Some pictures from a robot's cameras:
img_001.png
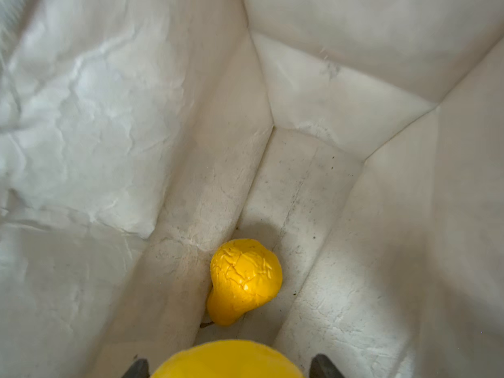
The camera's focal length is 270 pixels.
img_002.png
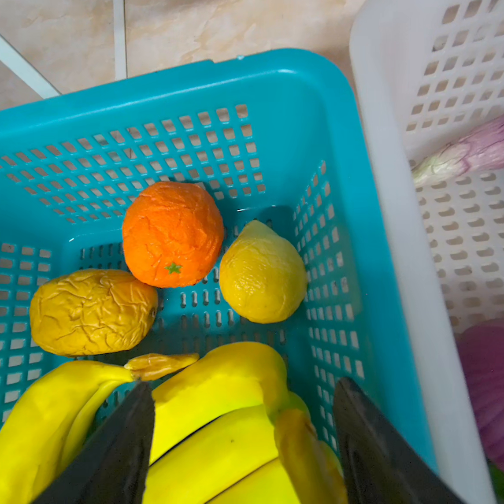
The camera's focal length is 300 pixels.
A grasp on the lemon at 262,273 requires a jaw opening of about five centimetres.
